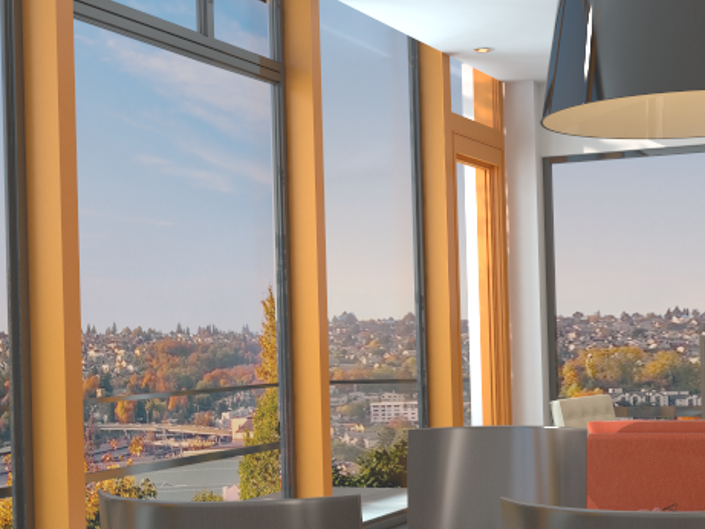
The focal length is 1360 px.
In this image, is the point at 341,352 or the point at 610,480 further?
the point at 341,352

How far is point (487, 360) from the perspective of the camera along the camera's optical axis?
10.1 meters

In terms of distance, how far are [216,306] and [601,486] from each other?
2394mm

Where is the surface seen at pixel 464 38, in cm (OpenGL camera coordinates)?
(73, 147, -891)

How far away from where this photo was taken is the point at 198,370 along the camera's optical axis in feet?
21.9

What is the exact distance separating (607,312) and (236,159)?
4.16 metres

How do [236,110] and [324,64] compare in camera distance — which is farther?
[324,64]

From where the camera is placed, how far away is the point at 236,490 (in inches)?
273

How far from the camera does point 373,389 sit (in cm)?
850

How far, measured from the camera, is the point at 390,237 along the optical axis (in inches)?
349

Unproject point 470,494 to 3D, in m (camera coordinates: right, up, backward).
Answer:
(0.30, -0.59, -3.46)

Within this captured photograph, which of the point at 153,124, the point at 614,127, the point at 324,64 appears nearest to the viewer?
the point at 614,127

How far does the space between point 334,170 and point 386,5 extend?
101 cm

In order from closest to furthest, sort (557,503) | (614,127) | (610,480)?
1. (614,127)
2. (557,503)
3. (610,480)

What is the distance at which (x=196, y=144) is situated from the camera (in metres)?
6.77

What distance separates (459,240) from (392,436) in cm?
171

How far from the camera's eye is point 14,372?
545 cm

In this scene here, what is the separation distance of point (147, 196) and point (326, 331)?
5.12 ft

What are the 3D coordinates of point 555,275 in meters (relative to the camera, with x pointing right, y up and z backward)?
(1.58, -0.09, -10.45)

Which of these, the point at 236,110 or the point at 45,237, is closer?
the point at 45,237

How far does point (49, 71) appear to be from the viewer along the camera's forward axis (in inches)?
217

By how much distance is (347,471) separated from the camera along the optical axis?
811 cm

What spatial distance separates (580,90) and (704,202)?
7.91 m
